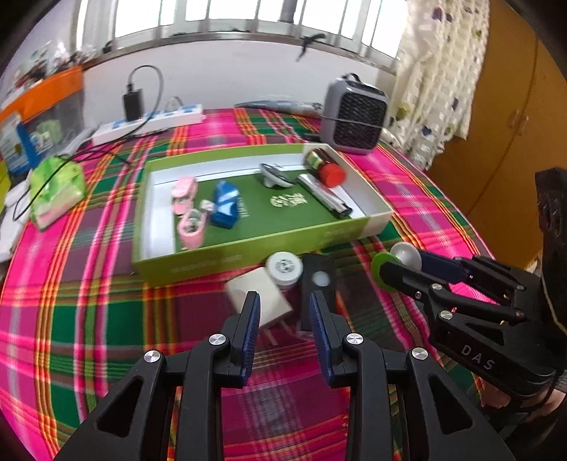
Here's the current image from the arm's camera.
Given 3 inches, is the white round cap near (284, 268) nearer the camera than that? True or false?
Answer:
false
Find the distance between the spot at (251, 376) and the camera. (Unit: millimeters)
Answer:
The spot at (251, 376) sits about 123 millimeters away.
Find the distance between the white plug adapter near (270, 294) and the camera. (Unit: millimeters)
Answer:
Maybe 147 millimeters.
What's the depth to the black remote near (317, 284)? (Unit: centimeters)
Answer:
Maybe 15.3 centimeters.
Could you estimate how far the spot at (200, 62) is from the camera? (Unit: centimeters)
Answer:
That's 42.4 centimeters.
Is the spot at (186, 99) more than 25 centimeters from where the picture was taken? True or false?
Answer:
true
